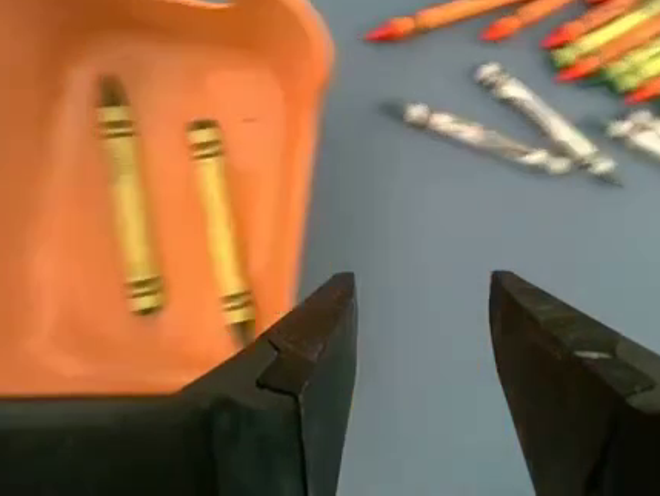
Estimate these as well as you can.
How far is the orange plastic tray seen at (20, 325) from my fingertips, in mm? 160 mm.
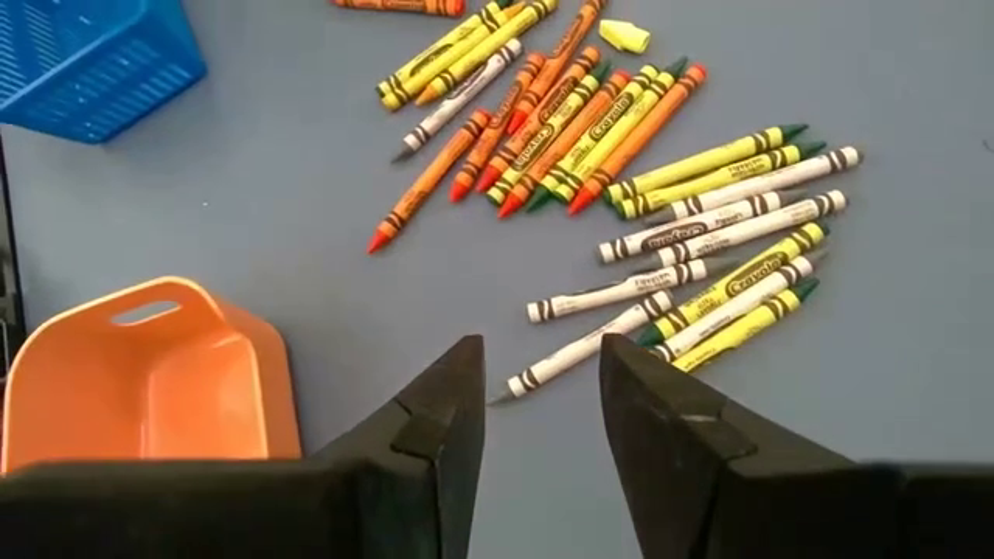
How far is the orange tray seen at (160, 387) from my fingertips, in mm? 240 mm.
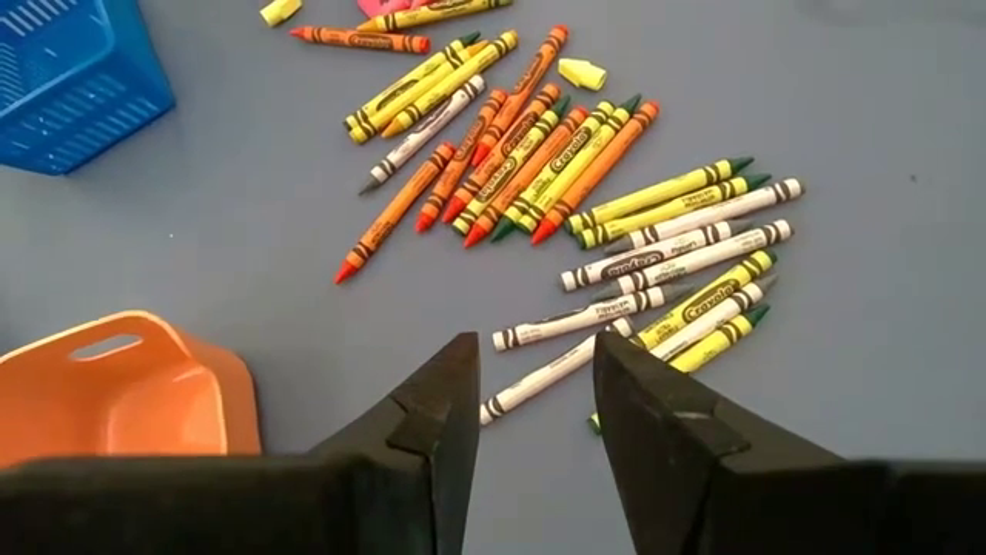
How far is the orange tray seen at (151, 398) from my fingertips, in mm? 237 mm.
